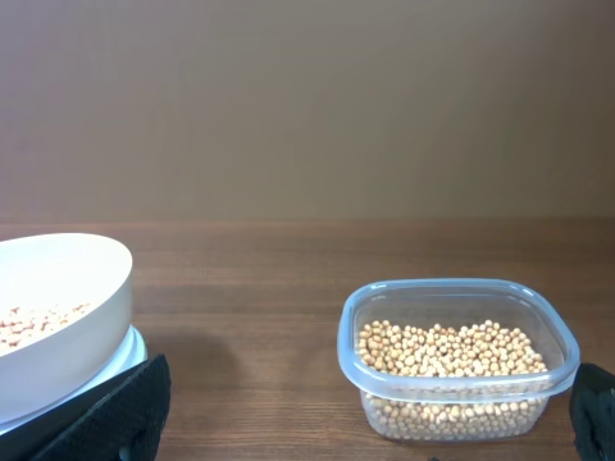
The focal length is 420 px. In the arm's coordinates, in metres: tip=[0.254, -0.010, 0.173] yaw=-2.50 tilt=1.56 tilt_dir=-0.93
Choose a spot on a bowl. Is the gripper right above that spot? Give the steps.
Bowl: pixel (436, 409)
Spot straight below the gripper: below the picture
Offset right in the picture ≈ 0.041 m
Offset up in the picture ≈ 0.119 m
Picture right, in the arm's axes = (cos(yaw), sin(yaw)) = (cos(-2.50), sin(-2.50)) = (-0.801, -0.598)
Picture up, in the arm's axes = (-sin(yaw), cos(yaw)) = (0.598, -0.801)
Move = offset right · picture right + offset up · picture up = 0.041 · (-0.801, -0.598) + 0.119 · (0.598, -0.801) = (0.038, -0.120) m
Target = tip + move = (0.254, -0.010) + (0.038, -0.120) = (0.292, -0.130) m
Distance to move = √(0.038² + (-0.120)²) = 0.126 m
Lined up (within 0.02 m)? 0.126 ≥ 0.02, so no
